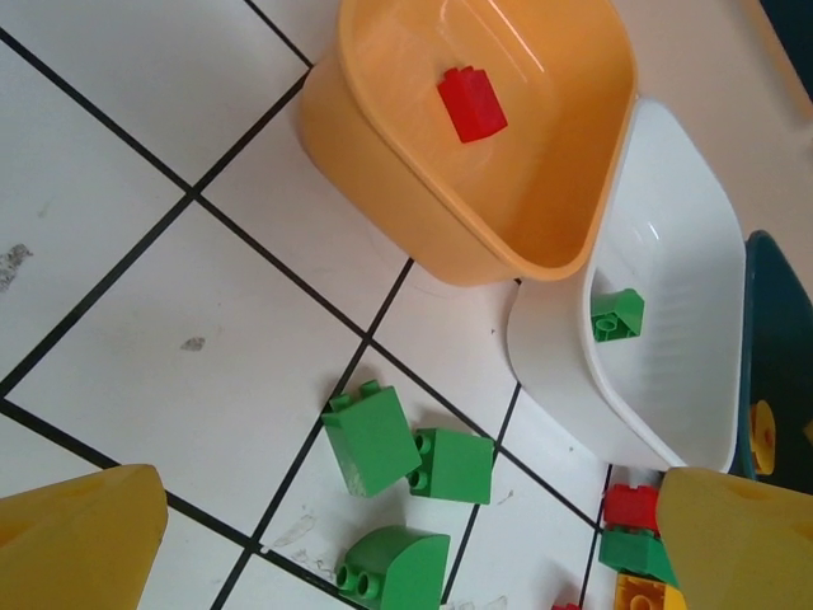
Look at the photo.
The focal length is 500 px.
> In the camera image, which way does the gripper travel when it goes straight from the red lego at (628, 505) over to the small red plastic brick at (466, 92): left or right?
left
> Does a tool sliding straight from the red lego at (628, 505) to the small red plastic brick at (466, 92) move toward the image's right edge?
no
